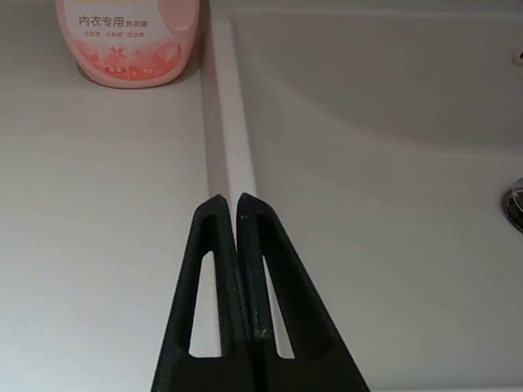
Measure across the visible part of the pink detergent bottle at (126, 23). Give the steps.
Actual span ≈ 11.5 cm
Edges: (59, 23), (197, 23)
Span in pixels = 197 − 59 = 138 px
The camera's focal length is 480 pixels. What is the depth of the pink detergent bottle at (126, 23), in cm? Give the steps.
Distance = focal length × actual span / span in pixels = 480 × 11.5 / 138 = 40.0 cm
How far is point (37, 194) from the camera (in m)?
0.374
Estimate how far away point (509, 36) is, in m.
0.450
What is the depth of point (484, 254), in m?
0.402
